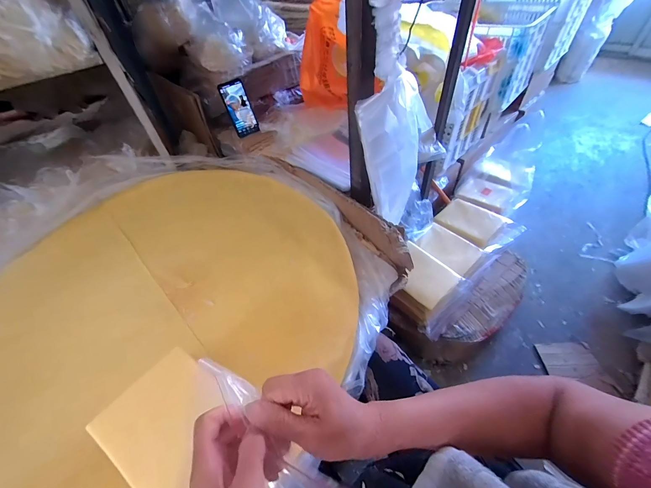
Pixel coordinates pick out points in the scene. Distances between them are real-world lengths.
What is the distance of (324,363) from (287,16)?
1.613 metres

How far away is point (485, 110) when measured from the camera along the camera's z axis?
1.360 metres

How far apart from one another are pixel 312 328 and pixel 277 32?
92.4cm

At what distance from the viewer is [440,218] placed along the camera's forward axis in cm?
115.6

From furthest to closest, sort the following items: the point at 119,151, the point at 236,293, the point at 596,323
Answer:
the point at 596,323, the point at 119,151, the point at 236,293

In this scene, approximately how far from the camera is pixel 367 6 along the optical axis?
0.413 m

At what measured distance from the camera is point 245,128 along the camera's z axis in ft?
3.007

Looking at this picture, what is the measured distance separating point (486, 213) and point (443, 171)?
36.9cm

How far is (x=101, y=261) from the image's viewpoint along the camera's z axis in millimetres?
703

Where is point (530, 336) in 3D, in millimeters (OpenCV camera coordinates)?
(782, 353, 1069)

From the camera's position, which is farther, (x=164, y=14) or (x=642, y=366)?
(x=642, y=366)

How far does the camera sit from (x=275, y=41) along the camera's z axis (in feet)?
2.934

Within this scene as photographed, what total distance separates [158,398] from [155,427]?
0.041 meters

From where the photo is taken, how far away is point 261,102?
3.157 feet

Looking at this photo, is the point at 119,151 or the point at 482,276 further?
the point at 482,276

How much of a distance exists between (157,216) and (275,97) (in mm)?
566

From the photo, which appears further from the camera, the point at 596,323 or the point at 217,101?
the point at 596,323

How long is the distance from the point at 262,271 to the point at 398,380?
0.371 m

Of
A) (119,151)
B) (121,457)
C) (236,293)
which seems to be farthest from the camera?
(119,151)

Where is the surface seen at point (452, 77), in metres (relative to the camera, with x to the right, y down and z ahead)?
(0.334, -0.438, 0.739)

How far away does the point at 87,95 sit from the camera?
0.976m

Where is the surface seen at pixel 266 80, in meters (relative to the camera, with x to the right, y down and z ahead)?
(-0.196, -0.546, 0.937)

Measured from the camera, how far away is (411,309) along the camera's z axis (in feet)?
2.813
